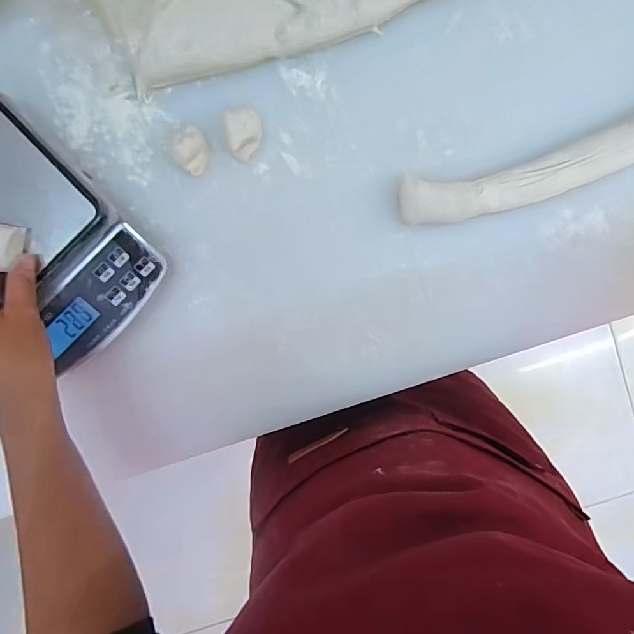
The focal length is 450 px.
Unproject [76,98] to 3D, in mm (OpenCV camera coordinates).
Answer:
(-217, -197, 403)

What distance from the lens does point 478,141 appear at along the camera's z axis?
1.318 ft

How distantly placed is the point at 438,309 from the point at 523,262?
89 mm

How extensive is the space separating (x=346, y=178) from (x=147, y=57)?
196 millimetres

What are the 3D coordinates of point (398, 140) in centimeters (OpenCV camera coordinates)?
(7.5, -16.2, 40.7)

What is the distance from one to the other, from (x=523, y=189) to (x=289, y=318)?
0.780ft

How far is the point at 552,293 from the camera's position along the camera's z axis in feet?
1.387

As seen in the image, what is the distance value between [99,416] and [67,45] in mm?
332

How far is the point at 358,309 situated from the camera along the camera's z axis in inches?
16.58

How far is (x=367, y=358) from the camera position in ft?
1.391

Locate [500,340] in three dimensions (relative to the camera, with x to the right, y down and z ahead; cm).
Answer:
(17.4, 2.2, 42.3)

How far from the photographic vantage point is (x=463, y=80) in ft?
1.304

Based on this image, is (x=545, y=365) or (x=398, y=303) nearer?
(x=398, y=303)

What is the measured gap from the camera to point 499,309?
1.379ft

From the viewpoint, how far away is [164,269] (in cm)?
39.4

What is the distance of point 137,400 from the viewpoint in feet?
1.372

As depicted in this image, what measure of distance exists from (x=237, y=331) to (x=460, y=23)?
0.342 metres

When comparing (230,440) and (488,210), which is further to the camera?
(230,440)

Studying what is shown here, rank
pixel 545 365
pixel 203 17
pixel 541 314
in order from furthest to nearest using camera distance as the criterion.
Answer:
pixel 545 365, pixel 541 314, pixel 203 17

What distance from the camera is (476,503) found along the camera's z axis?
0.863 feet

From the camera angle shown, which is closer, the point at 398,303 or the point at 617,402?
the point at 398,303

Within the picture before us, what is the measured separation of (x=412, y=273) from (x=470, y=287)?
0.055 meters

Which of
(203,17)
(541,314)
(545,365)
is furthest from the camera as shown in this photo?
(545,365)
